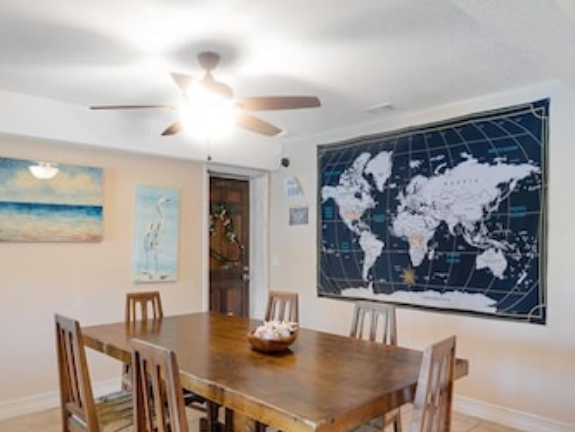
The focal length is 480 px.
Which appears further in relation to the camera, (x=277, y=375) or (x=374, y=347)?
(x=374, y=347)

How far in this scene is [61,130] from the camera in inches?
138

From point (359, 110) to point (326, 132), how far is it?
76 cm

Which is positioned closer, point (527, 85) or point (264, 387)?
point (264, 387)

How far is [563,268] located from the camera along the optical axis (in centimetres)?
338

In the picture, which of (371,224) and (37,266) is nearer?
(37,266)

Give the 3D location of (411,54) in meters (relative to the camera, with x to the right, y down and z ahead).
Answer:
(0.68, -0.90, 2.90)

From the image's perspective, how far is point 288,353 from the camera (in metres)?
2.32

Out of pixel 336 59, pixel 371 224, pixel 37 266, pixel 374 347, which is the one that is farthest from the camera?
pixel 371 224

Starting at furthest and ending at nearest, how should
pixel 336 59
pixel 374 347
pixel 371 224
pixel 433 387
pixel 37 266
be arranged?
pixel 371 224 > pixel 37 266 > pixel 336 59 > pixel 374 347 > pixel 433 387

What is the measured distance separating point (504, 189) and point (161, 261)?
281 centimetres

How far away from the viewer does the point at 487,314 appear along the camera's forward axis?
12.0 ft

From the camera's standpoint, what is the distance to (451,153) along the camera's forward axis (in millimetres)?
3860

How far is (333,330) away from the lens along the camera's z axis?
4.58m

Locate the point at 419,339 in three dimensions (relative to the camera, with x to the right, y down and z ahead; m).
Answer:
(1.05, 1.01, 4.00)

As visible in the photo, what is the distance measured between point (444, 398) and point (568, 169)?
220 centimetres

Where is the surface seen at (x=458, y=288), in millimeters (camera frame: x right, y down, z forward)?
(1264, 566, 3787)

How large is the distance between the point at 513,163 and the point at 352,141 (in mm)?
1391

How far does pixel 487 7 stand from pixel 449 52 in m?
1.10

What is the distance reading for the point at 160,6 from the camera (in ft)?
7.12

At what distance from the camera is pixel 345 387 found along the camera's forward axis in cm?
178

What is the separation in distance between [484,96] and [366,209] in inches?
49.3

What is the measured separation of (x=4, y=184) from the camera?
332cm
